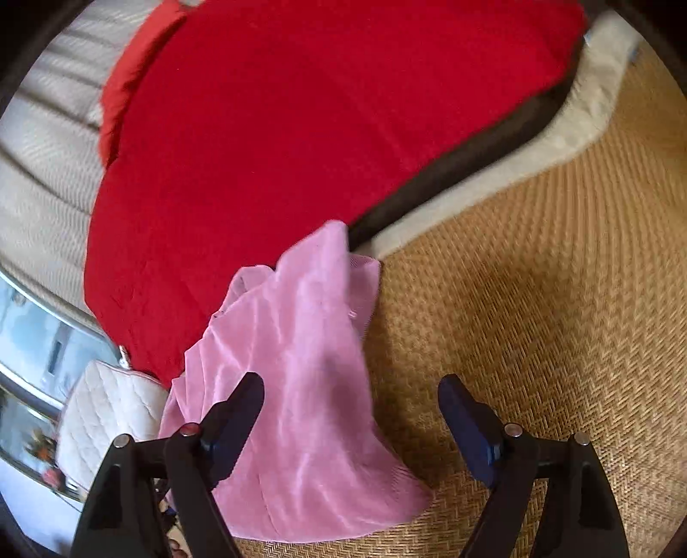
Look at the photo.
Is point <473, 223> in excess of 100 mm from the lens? Yes.
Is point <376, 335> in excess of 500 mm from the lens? No.
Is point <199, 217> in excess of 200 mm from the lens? Yes.
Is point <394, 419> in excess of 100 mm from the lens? Yes.
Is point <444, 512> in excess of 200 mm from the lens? No.
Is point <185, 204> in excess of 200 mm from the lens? Yes.
